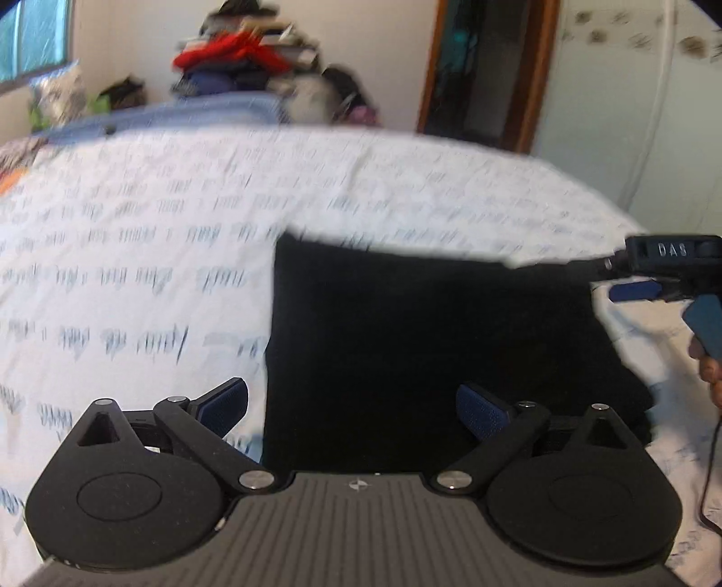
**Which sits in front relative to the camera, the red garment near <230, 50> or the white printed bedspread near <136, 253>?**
The white printed bedspread.

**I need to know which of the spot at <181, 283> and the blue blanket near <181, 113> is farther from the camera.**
The blue blanket near <181, 113>.

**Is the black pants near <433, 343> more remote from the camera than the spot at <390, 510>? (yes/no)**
Yes.

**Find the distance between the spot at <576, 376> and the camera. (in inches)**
Around 7.9in.

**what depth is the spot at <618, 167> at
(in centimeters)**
Around 77.6cm.

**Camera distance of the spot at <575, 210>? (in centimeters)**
Around 48.8cm.

